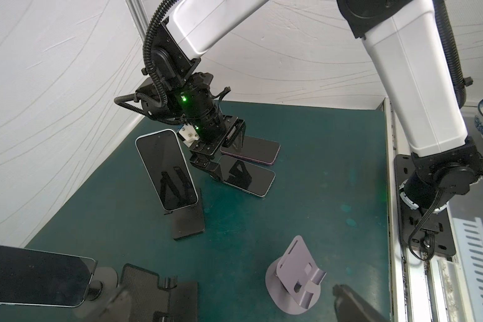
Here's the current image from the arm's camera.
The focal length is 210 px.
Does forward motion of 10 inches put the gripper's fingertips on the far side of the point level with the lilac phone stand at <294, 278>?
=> Yes
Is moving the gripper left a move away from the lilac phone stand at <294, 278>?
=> Yes
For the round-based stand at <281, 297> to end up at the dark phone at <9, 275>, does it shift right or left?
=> Left
